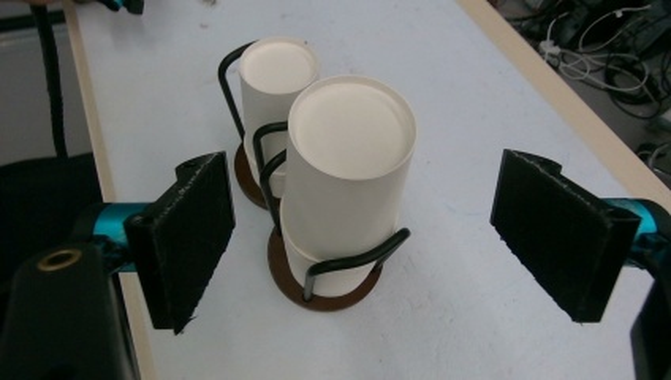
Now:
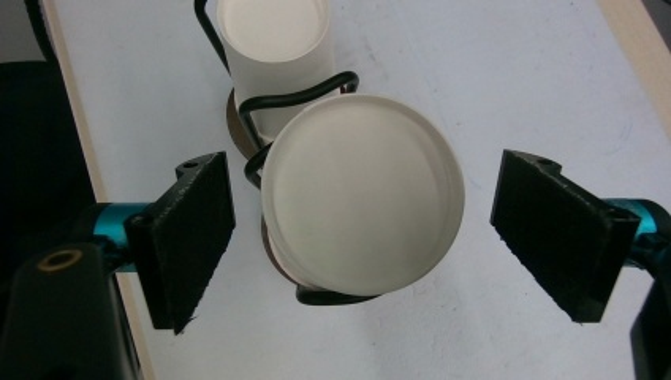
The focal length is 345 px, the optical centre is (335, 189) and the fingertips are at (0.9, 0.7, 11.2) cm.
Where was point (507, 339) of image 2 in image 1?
[506, 345]
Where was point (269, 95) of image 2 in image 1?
[276, 122]
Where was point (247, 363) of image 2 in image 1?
out of view
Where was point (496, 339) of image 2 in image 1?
[494, 346]
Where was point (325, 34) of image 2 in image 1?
[315, 76]
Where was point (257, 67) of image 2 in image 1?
[268, 99]
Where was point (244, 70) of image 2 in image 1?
[258, 104]
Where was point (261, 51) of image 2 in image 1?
[271, 87]
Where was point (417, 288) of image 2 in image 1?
[413, 303]
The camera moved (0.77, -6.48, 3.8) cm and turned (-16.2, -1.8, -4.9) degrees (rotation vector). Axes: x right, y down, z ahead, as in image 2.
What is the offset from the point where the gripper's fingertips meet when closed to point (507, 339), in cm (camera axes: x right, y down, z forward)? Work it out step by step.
In image 1: (506, 345)
Lens distortion: small
With the camera's turn undone = (506, 345) rotated by (16.2, 1.8, 4.9) degrees = (495, 253)
Shift in y = 253 - 339 = -86 px
Pixels from centre = 253 - 189 = 64 px
Depth = (focal length · move down - pixels from centre · move ahead) / shift = (345 · (-6.48) - 64 · 3.8) / (-86) = (-2235.6 - 243.2) / (-86) = -2478.8 / (-86) = 28.8 cm
Right of the camera ≈ 14.5 cm
Down from the camera ≈ 12.7 cm
From the fingertips = (right, down, depth) - fingertips = (14.5, 12.7, 28.8) - (0.9, 0.7, 11.2) = (13.6, 12.0, 17.6) cm
Between the fingers? no
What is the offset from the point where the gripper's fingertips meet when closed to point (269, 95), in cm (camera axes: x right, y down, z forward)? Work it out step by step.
In image 1: (276, 122)
Lens distortion: small
With the camera's turn undone = (276, 122) rotated by (16.2, 1.8, 4.9) degrees = (293, 7)
Shift in y = 7 - 95 = -88 px
Pixels from centre = 7 - 189 = -182 px
Depth = (focal length · move down - pixels from centre · move ahead) / shift = (345 · (-6.48) - (-182) · 3.8) / (-88) = (-2235.6 - (-691.6)) / (-88) = -1544 / (-88) = 17.5 cm
Right of the camera = (x - centre x) · depth / focal length = (269 - 335) · 17.5 / 345 = -3.3 cm
Down from the camera = (y - centre y) · depth / focal length = (95 - 189) · 17.5 / 345 = -4.8 cm
From the fingertips = (right, down, depth) - fingertips = (-3.3, -4.8, 17.5) - (0.9, 0.7, 11.2) = (-4.2, -5.5, 6.3) cm
Between the fingers? no
